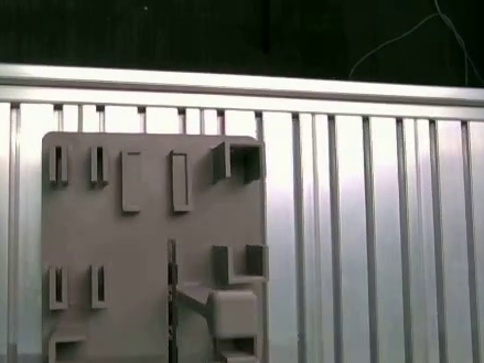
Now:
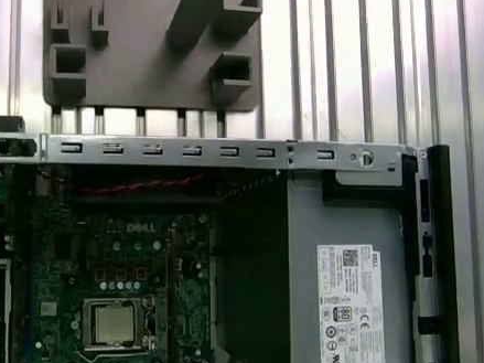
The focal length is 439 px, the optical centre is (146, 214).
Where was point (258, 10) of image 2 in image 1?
[264, 279]
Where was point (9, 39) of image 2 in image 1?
[6, 305]
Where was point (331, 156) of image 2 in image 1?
out of view
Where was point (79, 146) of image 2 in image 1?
out of view
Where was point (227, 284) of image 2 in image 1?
out of view
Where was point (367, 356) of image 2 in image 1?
out of view
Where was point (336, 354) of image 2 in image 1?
out of view
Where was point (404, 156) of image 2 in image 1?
out of view
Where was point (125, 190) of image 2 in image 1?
out of view
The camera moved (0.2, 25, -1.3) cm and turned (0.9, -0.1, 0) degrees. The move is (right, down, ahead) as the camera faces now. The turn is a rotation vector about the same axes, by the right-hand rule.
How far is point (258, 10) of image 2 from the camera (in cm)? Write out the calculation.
In image 1: (264, 279)
Lens distortion: small
Without the rotation = (264, 279) rotated by (-0.9, 0.1, 0) degrees = (265, 286)
Parallax in y = 286 - 10 = 276 px
Pixels from centre = 286 - 214 = 72 px
Depth = (focal length * move down - pixels from centre * move ahead) / parallax = (439 * 25 - 72 * (-1.3)) / 276 = (10975 - (-93.6)) / 276 = 11068.6 / 276 = 40.1 cm
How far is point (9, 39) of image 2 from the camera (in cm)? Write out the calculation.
In image 1: (6, 305)
Lens distortion: small
Without the rotation = (6, 305) rotated by (-0.9, 0.1, 0) degrees = (6, 312)
Parallax in y = 312 - 39 = 273 px
Pixels from centre = 312 - 214 = 98 px
Depth = (focal length * move down - pixels from centre * move ahead) / parallax = (439 * 25 - 98 * (-1.3)) / 273 = (10975 - (-127.4)) / 273 = 11102.4 / 273 = 40.7 cm
